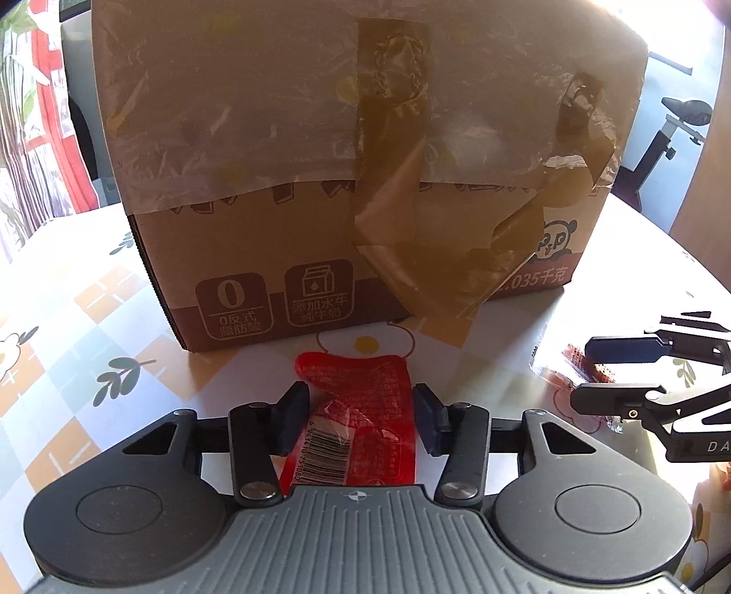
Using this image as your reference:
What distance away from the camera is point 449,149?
134 millimetres

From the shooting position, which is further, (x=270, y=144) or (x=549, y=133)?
(x=549, y=133)

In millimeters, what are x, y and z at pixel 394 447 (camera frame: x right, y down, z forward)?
(15, 55, 129)

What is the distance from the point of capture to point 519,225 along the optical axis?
16.0 centimetres

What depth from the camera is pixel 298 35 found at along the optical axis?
0.088m

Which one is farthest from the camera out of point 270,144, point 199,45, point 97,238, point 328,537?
point 97,238

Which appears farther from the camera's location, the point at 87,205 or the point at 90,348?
the point at 87,205

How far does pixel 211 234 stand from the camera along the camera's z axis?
0.137 m

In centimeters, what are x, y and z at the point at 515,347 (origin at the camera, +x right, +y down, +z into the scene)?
(10.0, 2.4, 20.1)

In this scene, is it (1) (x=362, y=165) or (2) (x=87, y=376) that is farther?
(2) (x=87, y=376)

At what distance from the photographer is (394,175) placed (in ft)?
0.438

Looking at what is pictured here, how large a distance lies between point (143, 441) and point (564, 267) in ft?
0.897

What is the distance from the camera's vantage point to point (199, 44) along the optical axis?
81 mm

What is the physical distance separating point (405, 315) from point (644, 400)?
15.0 cm

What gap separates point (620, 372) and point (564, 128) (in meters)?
0.164

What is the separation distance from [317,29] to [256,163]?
0.057 meters

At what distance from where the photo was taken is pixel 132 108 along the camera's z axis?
0.088m

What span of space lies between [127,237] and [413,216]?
0.288 metres

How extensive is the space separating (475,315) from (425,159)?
4.77 inches

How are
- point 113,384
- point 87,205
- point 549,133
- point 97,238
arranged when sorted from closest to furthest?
point 549,133, point 113,384, point 97,238, point 87,205

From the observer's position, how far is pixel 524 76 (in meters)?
0.115

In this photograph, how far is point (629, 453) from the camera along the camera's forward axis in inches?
5.56

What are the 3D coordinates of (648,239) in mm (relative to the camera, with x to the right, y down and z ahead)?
(406, -100, 343)
